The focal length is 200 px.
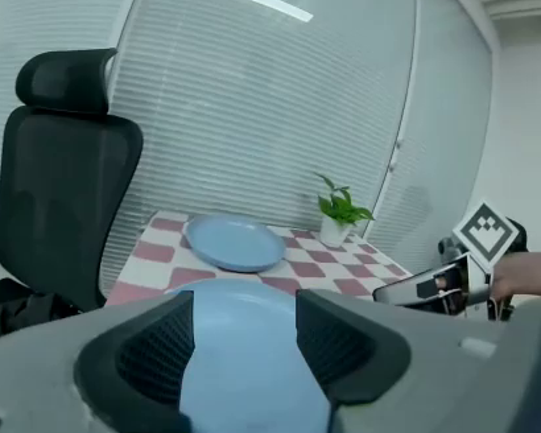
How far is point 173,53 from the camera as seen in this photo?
1.391 ft

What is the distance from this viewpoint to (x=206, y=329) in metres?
0.237

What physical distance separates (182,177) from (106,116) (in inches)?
11.30

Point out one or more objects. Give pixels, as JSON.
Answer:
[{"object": "black office chair", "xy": [56, 219]}]

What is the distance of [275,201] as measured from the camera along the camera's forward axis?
71.4 cm

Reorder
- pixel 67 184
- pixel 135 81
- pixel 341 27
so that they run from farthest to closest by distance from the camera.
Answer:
pixel 341 27, pixel 135 81, pixel 67 184

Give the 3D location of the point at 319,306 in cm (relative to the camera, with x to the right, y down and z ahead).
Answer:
(2.0, 3.7, 7.8)

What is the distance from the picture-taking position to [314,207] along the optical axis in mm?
780

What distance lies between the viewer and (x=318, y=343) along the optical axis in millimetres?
79

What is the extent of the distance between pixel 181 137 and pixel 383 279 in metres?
0.725

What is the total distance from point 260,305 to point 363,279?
1.120 feet

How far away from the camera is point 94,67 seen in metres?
0.257

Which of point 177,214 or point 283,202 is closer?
point 177,214

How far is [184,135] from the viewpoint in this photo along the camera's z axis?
0.533 metres

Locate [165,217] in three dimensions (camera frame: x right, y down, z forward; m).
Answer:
(-0.306, 0.006, 0.535)

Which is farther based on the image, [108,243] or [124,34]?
[108,243]

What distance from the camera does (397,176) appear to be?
2.770 feet

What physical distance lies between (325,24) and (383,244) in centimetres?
101.9
